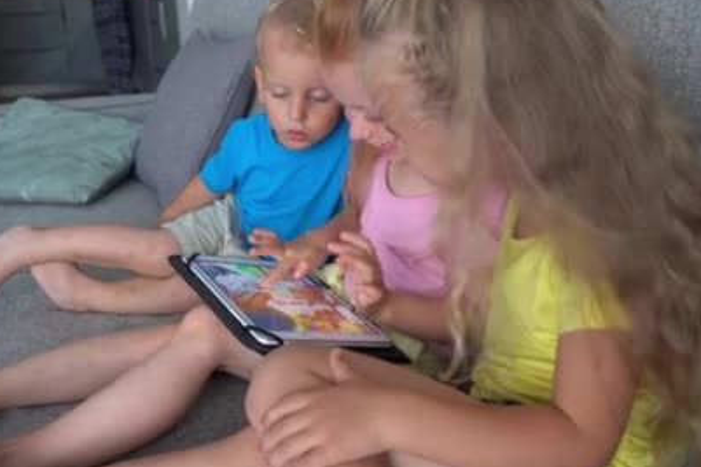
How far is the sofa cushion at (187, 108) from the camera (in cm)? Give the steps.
Edges: (252, 37), (136, 175)
Real span ≈ 37.8 cm
Span in pixels = √((252 - 136)² + (175 - 37)²) = 180 px
Focal length ≈ 750 px
Depth = focal length · real span / span in pixels = 750 · 37.8 / 180 = 157.5 cm
